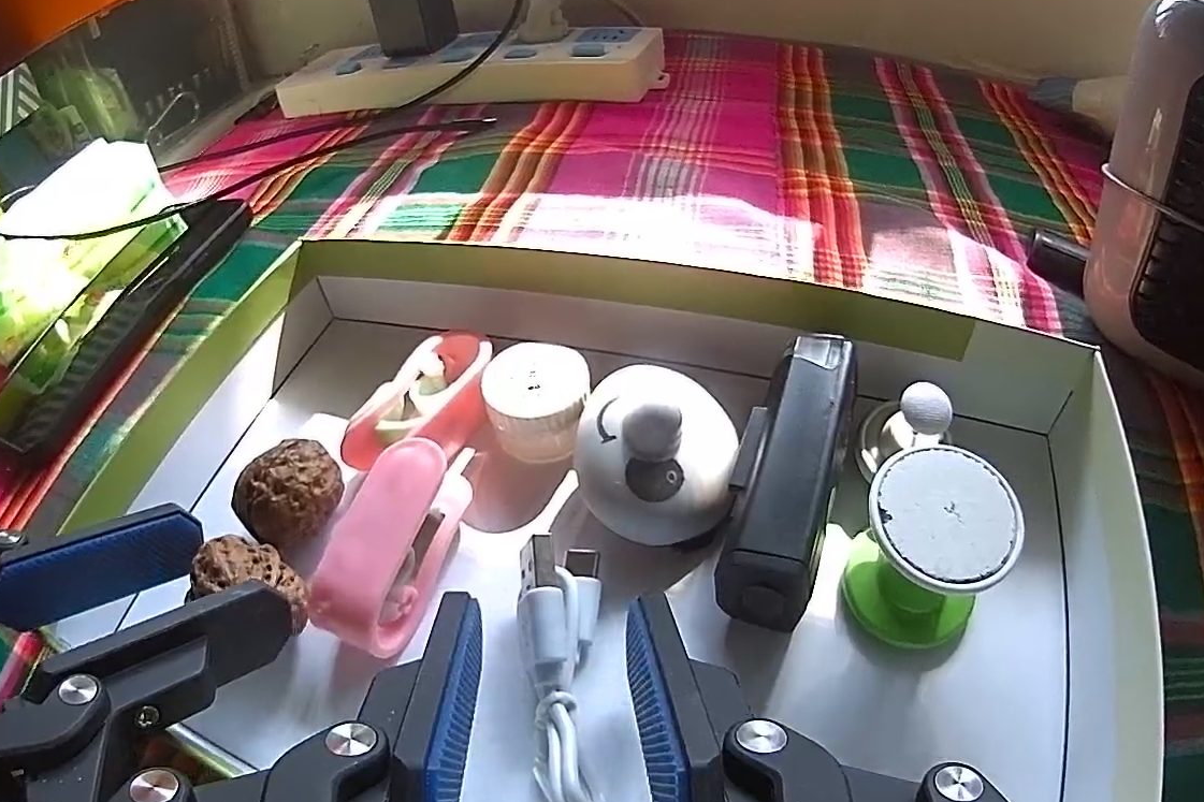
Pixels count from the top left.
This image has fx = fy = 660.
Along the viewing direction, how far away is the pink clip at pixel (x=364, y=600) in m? 0.129 m
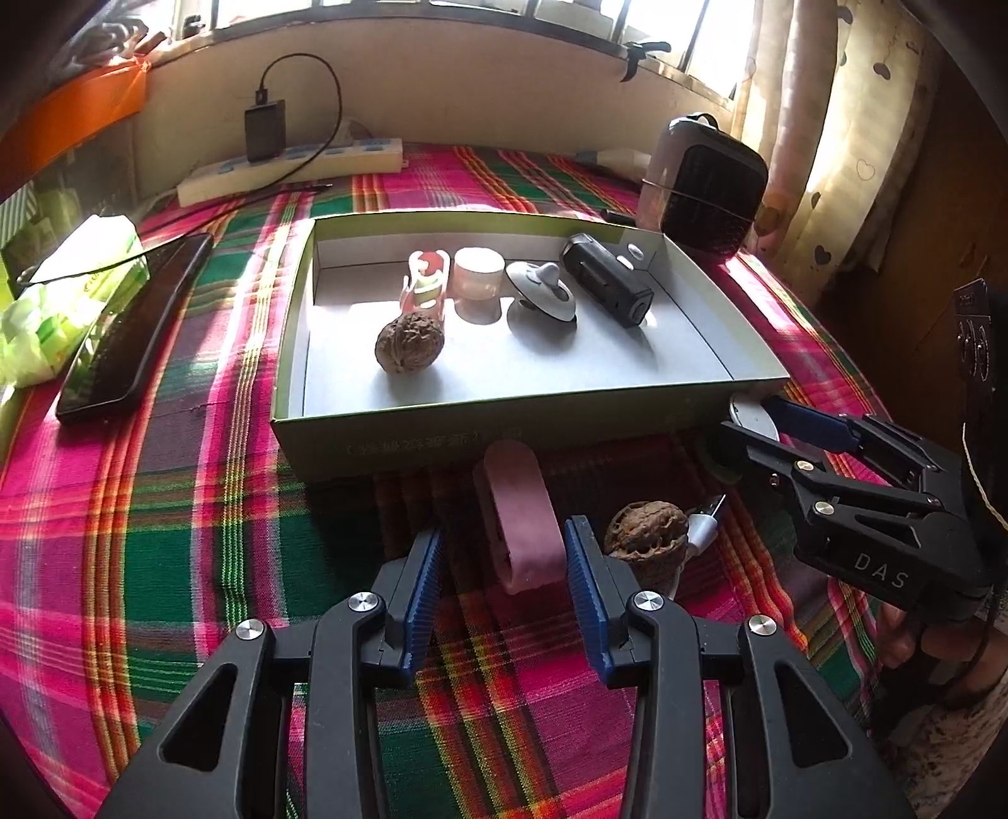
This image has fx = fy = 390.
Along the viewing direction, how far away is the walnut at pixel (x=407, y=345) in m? 0.148 m
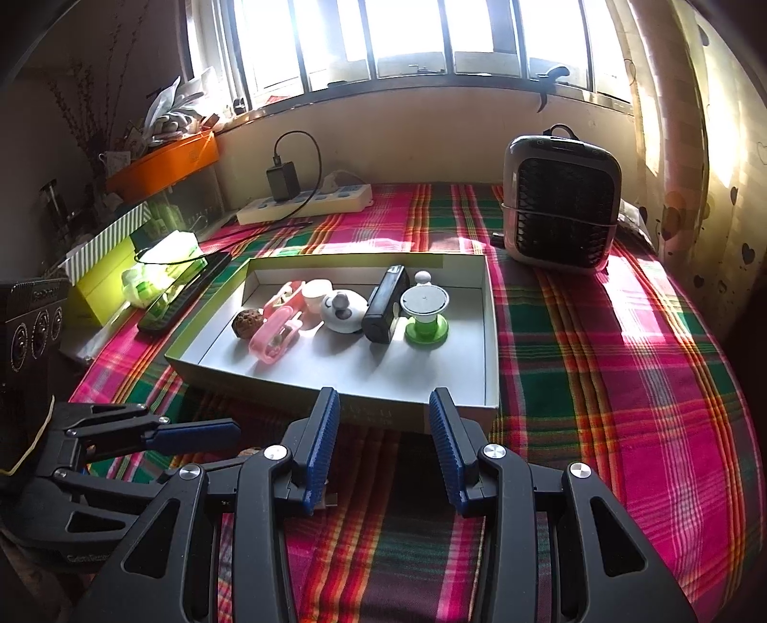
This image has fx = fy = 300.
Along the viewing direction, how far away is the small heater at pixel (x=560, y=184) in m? 0.203 m
